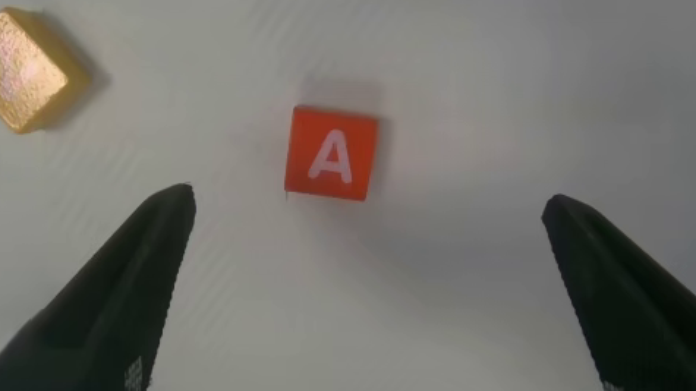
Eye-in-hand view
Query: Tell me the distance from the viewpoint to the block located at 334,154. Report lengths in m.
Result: 0.169 m
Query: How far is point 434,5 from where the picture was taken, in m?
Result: 0.174 m
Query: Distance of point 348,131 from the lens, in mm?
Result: 167 mm
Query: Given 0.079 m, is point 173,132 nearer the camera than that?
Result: Nope
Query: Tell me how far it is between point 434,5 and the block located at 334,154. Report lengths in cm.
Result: 6.4 cm
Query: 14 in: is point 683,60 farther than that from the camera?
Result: Nope
